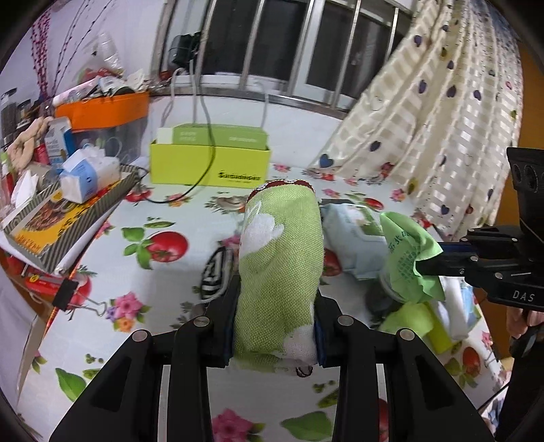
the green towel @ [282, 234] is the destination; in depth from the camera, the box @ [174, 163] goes closer
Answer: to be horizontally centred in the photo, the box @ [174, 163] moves right.
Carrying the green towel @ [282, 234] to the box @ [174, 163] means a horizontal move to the left in the frame.
